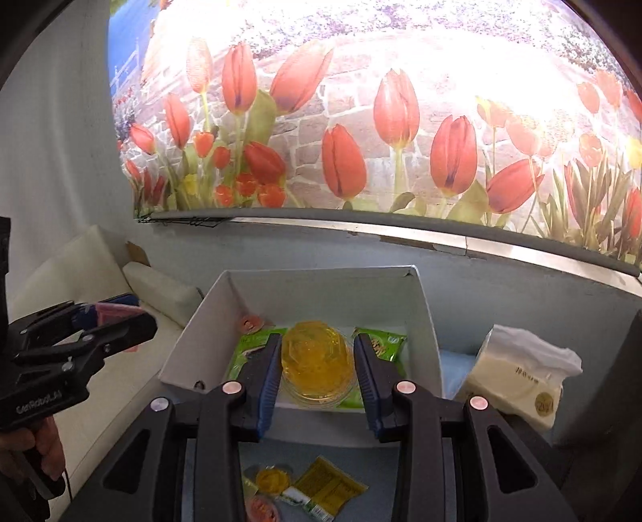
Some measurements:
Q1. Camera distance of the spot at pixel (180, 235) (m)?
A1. Its depth is about 0.669 m.

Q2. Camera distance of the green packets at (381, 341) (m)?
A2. Its depth is about 0.327 m.

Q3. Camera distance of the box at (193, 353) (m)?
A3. Its depth is about 0.275 m.

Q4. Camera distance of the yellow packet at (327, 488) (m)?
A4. Its depth is about 0.193 m.

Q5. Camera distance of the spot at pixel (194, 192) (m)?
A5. Its depth is about 0.450 m.

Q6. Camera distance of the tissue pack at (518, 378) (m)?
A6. Its depth is about 0.186 m.

